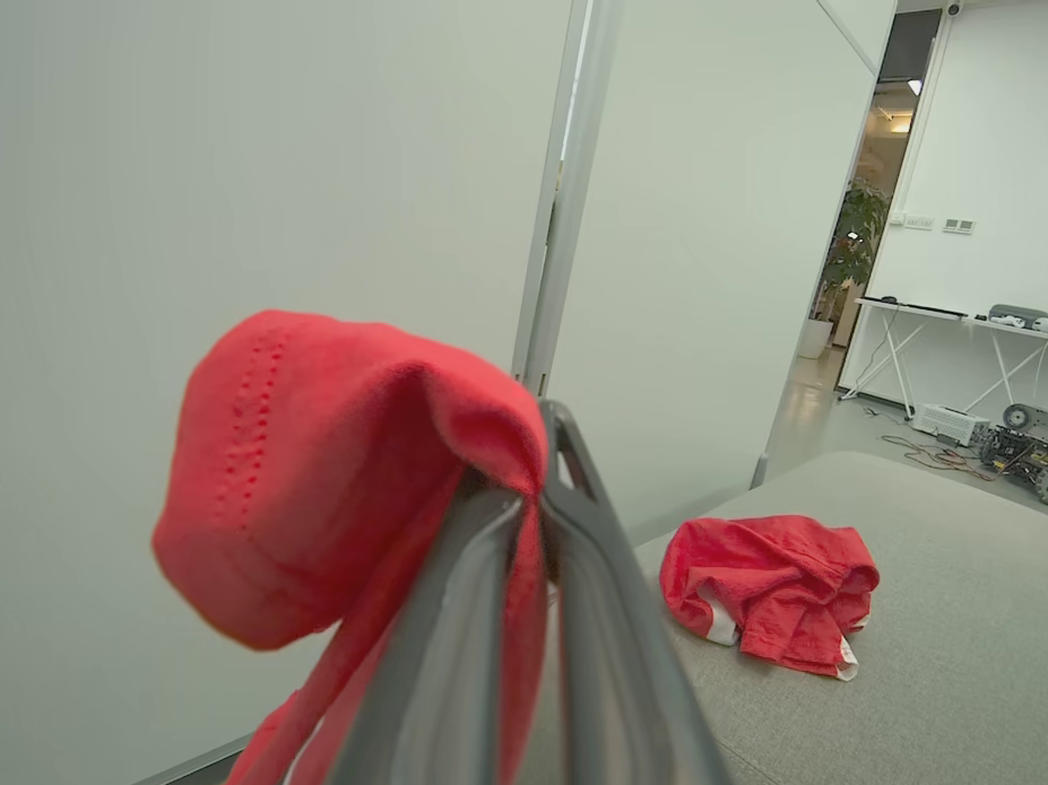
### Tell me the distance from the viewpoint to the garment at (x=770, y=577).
48.2 cm

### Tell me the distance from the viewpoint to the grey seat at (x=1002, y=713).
44.4 cm

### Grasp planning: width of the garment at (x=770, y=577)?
18.5 cm

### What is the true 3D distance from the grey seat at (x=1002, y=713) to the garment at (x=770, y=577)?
22.0 cm

